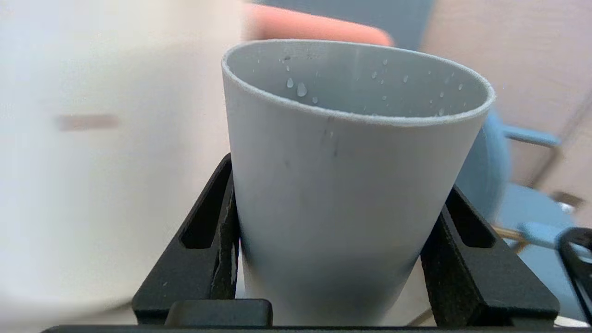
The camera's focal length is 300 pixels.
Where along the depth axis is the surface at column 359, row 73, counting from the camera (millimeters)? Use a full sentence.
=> The surface at column 359, row 73 appears at a camera distance of 117 millimeters.
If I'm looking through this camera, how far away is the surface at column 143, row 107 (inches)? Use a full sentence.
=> From the viewpoint of this photo, the surface at column 143, row 107 is 6.2 inches away.
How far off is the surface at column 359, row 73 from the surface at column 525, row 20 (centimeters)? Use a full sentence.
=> The vector from the surface at column 525, row 20 to the surface at column 359, row 73 has a length of 113.1 centimeters.
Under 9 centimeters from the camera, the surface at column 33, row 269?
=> no
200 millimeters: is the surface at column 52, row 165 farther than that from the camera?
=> no
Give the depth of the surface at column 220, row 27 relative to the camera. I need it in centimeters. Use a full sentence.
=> From where the picture was taken, the surface at column 220, row 27 is about 18.3 centimeters away.
